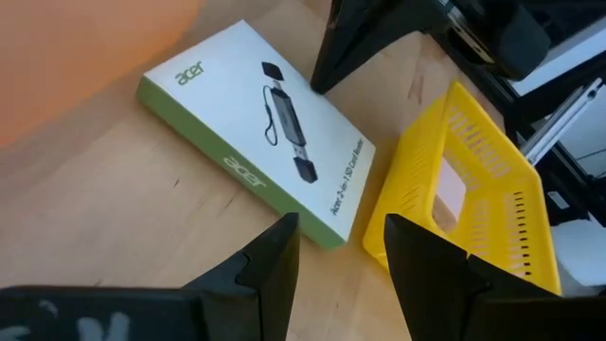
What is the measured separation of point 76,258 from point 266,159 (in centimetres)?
8.0

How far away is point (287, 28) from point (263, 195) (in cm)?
14.6

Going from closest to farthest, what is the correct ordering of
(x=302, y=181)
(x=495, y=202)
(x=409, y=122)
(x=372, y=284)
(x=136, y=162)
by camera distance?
(x=136, y=162), (x=302, y=181), (x=372, y=284), (x=495, y=202), (x=409, y=122)

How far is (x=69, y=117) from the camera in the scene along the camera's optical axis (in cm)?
11.8

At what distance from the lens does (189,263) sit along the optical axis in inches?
4.77

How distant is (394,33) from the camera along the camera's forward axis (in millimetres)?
167

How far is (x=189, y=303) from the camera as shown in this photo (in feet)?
0.12

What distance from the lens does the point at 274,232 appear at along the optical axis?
0.09 m

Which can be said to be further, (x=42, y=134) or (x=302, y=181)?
(x=302, y=181)

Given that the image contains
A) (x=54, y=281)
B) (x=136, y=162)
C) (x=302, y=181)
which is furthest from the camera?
(x=302, y=181)

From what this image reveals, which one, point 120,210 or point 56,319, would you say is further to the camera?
point 120,210

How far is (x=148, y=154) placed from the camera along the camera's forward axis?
13.0 cm

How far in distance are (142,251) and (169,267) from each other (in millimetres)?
12

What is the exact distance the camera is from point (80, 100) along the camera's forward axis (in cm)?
12.3

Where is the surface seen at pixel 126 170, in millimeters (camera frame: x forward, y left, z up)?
(122, 72, 1)

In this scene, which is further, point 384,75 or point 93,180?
point 384,75

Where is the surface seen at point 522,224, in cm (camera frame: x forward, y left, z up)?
(22.2, -15.8, -3.8)

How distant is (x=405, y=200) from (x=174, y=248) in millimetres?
112

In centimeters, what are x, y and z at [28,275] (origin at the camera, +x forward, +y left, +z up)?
(9.3, 8.5, -3.1)

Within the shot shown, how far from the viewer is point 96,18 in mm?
142

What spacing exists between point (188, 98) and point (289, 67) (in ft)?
0.24

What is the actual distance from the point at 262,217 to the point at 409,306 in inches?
3.30

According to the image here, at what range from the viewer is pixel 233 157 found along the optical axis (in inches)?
5.46
